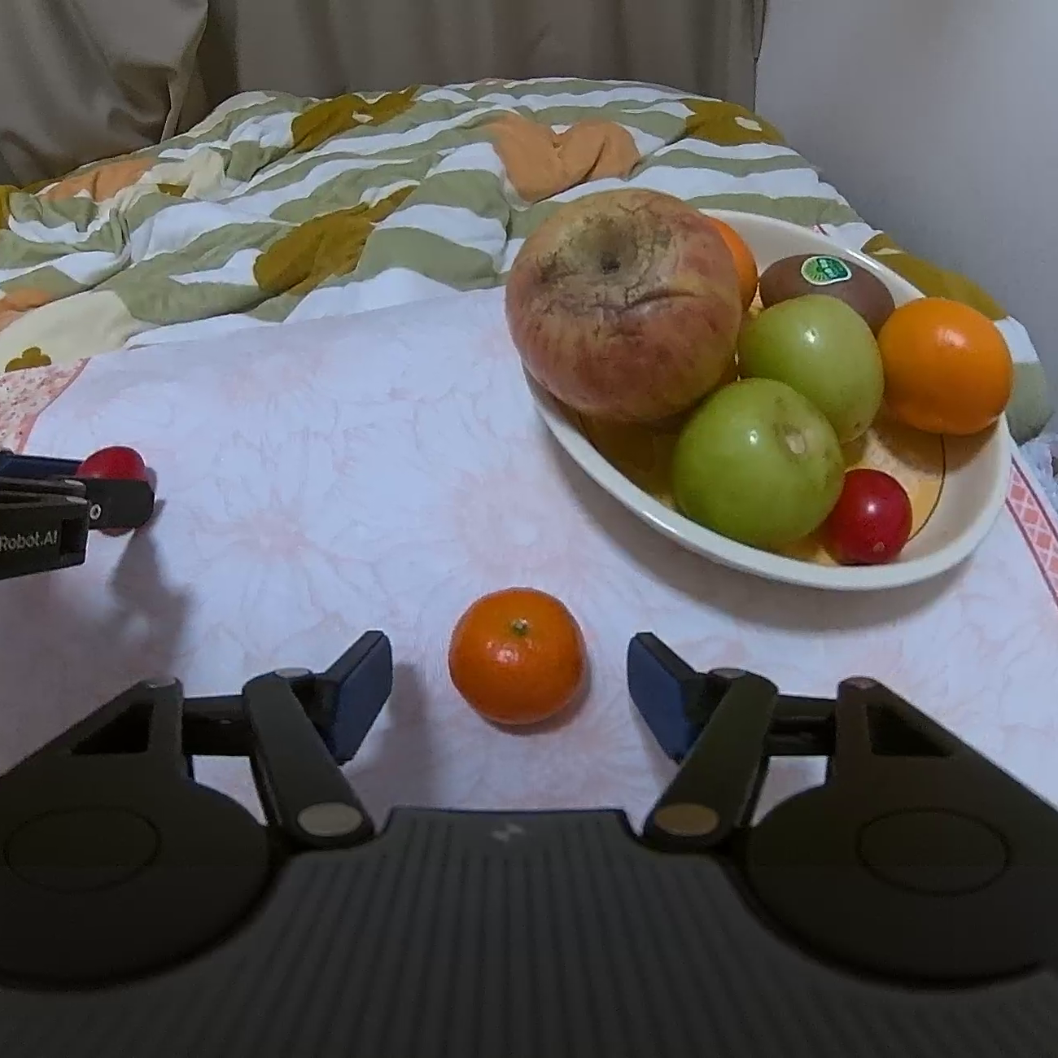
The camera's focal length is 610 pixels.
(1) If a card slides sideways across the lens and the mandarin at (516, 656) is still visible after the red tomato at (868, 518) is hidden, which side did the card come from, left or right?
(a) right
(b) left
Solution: a
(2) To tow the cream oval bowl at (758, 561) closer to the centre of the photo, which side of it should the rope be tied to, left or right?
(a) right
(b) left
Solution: b
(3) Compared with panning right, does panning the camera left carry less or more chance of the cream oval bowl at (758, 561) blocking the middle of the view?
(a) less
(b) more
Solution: a
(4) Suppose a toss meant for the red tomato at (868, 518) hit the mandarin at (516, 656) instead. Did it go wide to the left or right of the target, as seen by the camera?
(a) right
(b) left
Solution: b
